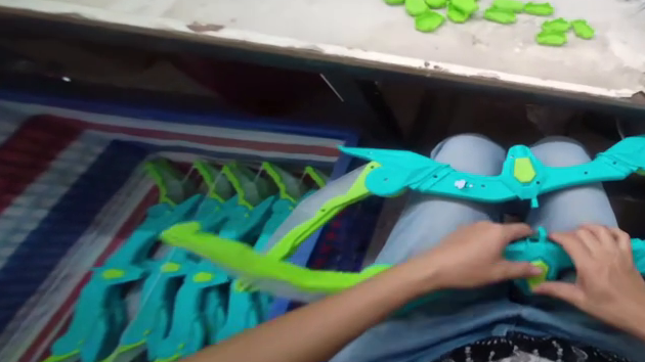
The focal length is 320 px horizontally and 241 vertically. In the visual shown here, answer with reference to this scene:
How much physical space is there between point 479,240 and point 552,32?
1.088ft

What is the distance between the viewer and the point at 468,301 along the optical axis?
1.188 feet

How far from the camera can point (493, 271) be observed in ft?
0.936

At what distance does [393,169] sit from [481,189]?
105 mm

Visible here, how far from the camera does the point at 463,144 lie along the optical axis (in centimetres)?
42.4

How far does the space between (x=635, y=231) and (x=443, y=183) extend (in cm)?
121.6

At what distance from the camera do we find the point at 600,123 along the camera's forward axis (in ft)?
1.787

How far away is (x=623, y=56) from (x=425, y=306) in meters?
0.449

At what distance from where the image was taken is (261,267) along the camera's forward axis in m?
0.397

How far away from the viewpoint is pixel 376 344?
40.0cm

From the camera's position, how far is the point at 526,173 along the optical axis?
1.101 ft

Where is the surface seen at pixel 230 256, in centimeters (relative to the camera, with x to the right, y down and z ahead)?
(-6.6, 8.3, 39.6)

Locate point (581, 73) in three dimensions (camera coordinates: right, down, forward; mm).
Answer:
(256, -158, 285)

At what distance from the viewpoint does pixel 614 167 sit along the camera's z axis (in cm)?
29.7

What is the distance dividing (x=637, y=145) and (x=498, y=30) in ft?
0.863

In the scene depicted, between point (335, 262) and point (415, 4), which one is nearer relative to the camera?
point (415, 4)

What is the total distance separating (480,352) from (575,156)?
294 mm

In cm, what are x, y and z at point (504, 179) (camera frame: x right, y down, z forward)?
(18.0, 0.7, 34.9)

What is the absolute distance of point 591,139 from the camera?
59.0 cm
